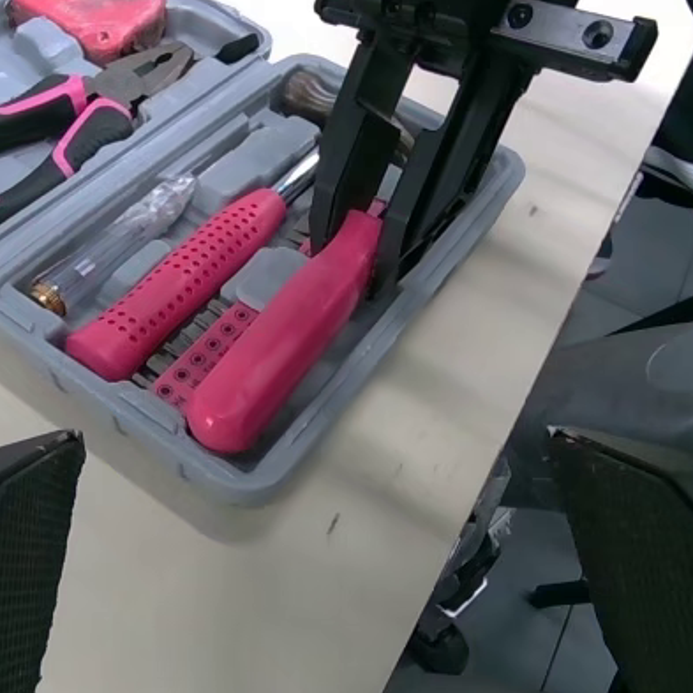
- object width the pink handle near x=258, y=374: 0.8 inches
- the pink handle near x=258, y=374 or the pliers in front: the pink handle
